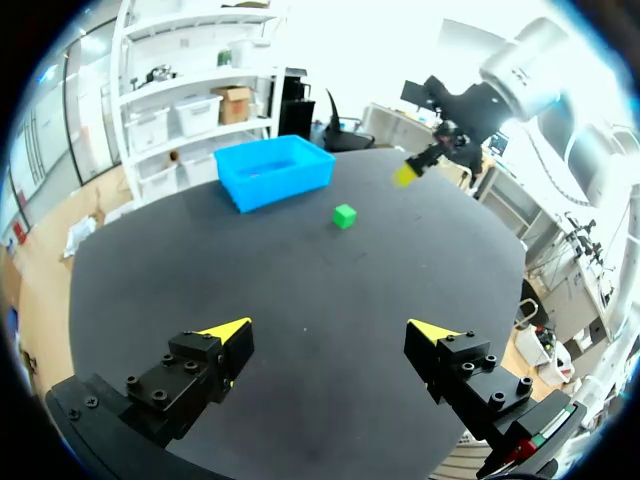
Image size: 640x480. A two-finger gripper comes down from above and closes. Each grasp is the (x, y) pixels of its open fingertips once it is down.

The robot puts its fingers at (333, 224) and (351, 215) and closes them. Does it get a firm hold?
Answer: Yes

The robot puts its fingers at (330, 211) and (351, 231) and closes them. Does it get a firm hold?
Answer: Yes

